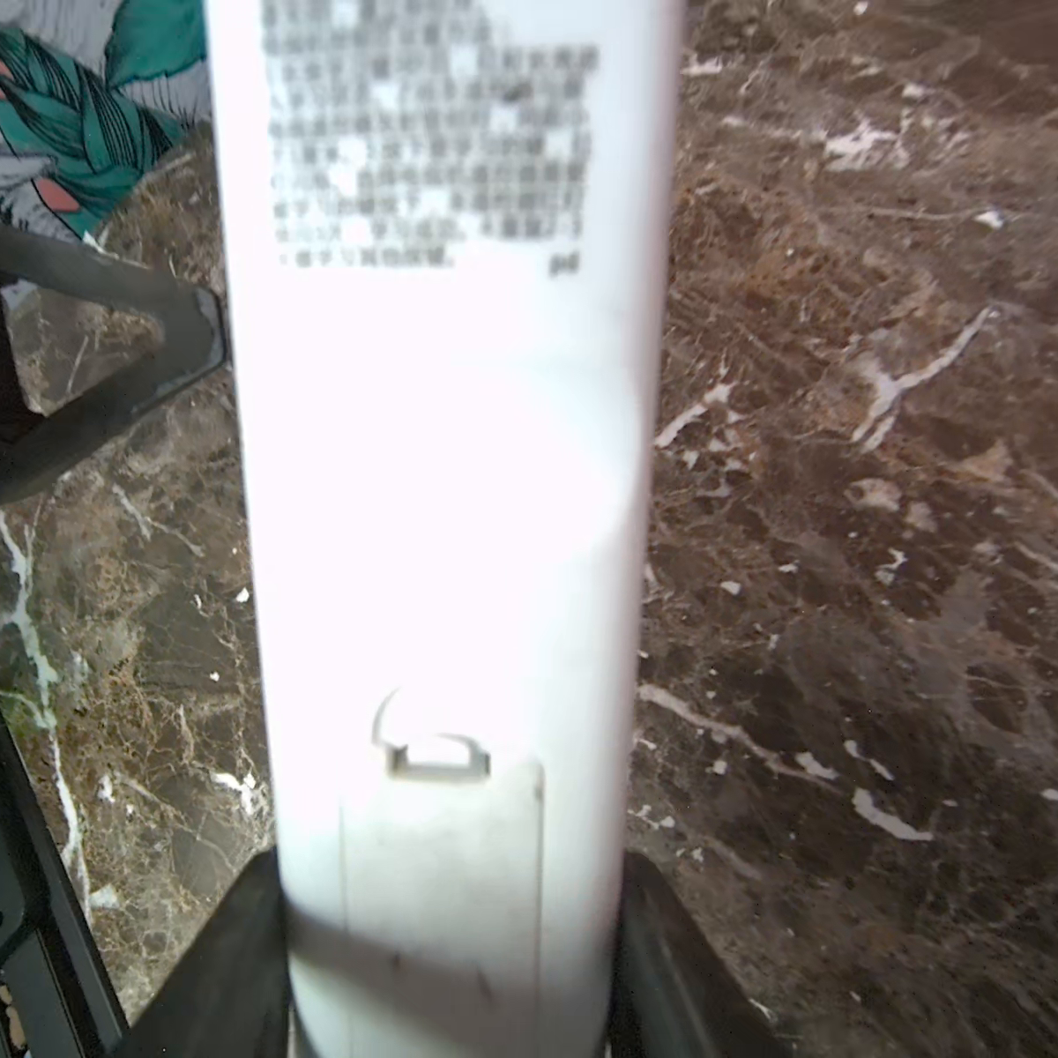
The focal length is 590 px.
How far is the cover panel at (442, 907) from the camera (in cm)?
7.4
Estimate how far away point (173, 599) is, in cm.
29.6
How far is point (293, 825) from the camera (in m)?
0.07
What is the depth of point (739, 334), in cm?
25.2
